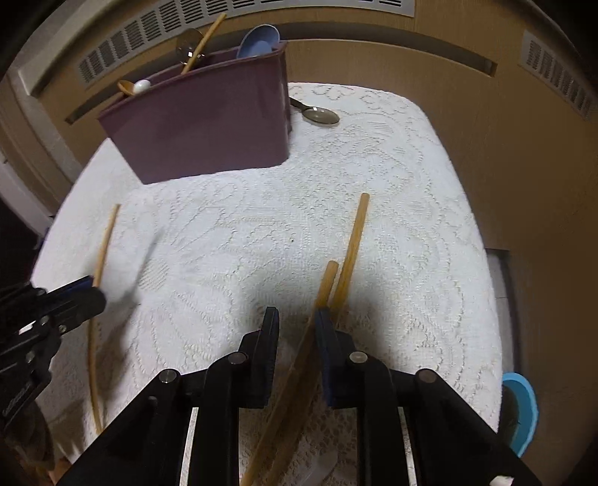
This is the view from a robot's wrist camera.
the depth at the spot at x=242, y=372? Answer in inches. Maybe 2.9 in.
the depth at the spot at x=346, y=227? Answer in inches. Maybe 6.4 in.
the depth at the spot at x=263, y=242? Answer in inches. Maybe 6.4 in.
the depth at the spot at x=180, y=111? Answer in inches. Maybe 5.6 in.
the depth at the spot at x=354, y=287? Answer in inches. Maybe 5.6 in.
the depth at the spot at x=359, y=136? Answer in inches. Maybe 8.4 in.
